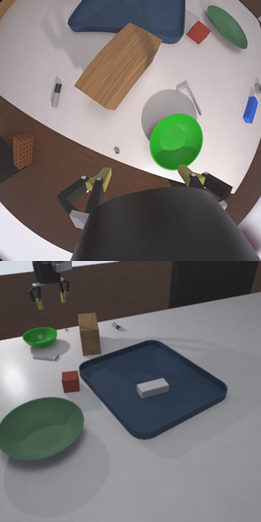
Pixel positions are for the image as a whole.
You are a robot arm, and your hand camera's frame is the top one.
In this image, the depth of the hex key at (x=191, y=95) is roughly 0.204 meters.
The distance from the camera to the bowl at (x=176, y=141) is 0.221 meters.
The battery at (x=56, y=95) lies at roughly 0.197 meters from the camera.
